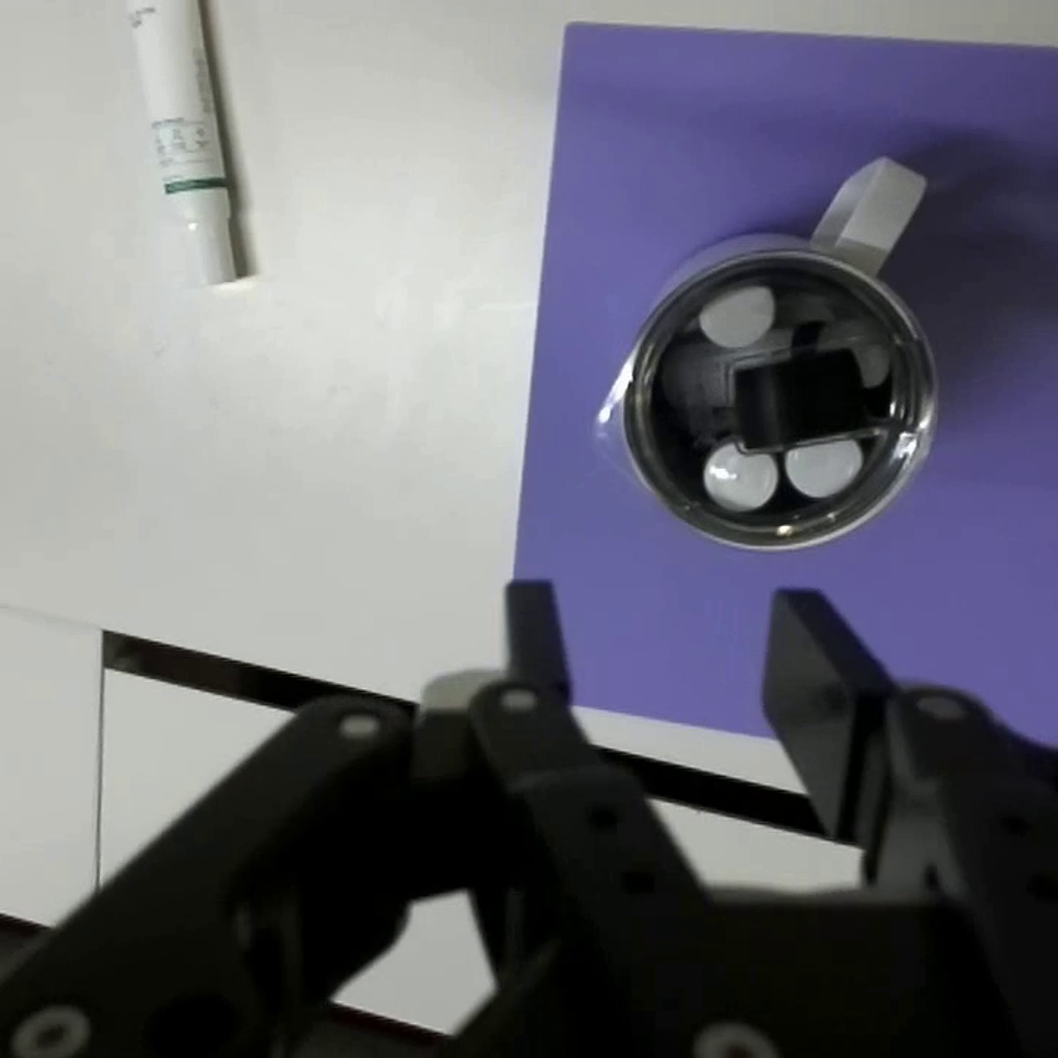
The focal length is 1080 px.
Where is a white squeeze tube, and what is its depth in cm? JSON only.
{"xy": [182, 152], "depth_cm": 39.0}
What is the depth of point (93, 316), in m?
0.439
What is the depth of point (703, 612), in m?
0.425
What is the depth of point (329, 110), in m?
0.394
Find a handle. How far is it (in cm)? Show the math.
Pixel: (875, 203)
Edge pixels: (843, 259), (899, 164)
Size in the image = √((899 - 843)² + (259 - 164)²) = 110 px
Real size ≈ 3.0 cm
Distance = focal length · real size / size in the image = 1080 · 3.0 / 110 = 29.5 cm
